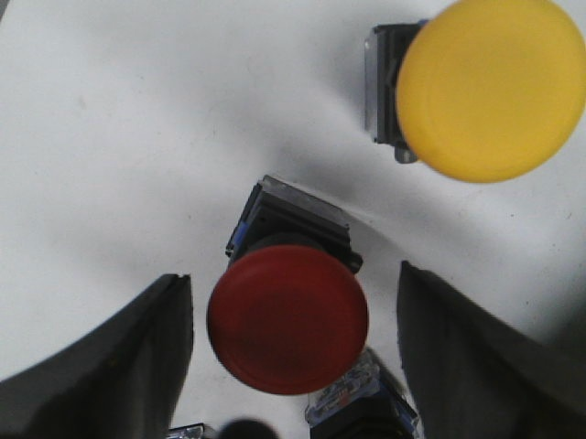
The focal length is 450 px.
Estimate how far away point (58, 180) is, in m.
0.172
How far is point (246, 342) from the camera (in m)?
0.105
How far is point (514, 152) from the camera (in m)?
0.094
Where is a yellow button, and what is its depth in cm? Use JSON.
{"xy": [491, 86], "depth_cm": 9.0}
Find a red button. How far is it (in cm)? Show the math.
Position in the image: (287, 313)
Edge pixels: (208, 319), (367, 319)
Apparent span = 367 - 208 = 159 px
True span ≈ 3.7 cm
Distance = focal length · true span / apparent span = 450 · 3.7 / 159 = 10.5 cm
